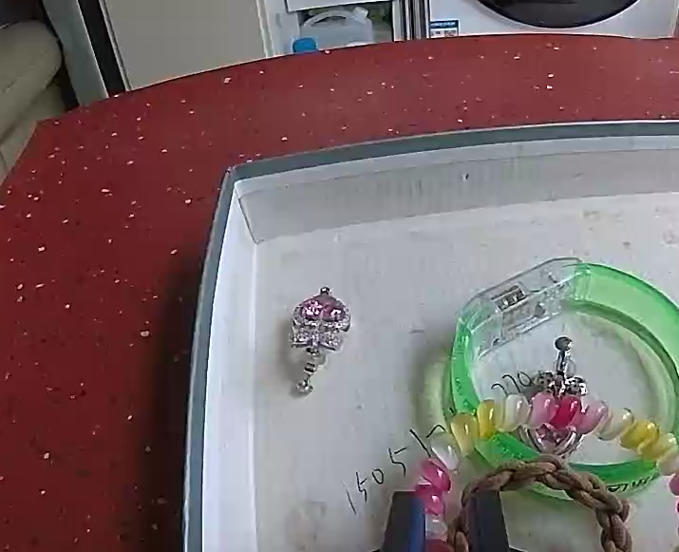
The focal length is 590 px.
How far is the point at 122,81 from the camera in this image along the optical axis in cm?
94.0

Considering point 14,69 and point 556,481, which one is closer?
point 556,481

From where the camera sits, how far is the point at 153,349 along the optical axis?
20.1cm

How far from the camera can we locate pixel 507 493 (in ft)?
0.447

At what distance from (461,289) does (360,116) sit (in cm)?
13.3

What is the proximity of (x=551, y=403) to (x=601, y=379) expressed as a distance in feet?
0.119

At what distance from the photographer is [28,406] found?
0.194m

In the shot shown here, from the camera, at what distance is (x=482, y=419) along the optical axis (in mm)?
132

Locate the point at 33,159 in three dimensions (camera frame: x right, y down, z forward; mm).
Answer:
(-193, -77, 327)

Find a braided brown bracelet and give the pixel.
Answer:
[617, 526]

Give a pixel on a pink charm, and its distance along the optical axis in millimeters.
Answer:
(320, 322), 178 millimeters

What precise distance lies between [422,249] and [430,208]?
0.064 feet

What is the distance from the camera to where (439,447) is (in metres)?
0.131

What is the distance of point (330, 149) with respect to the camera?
203 millimetres

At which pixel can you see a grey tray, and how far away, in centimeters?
(214, 327), 15.7 centimeters

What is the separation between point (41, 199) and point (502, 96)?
251mm

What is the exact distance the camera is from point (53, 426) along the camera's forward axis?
18.5 cm

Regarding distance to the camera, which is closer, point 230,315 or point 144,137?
point 230,315

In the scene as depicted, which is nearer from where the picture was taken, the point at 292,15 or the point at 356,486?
the point at 356,486

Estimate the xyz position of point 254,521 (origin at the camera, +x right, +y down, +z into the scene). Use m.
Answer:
(-0.024, 0.063, 0.145)

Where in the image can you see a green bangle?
(669, 336)
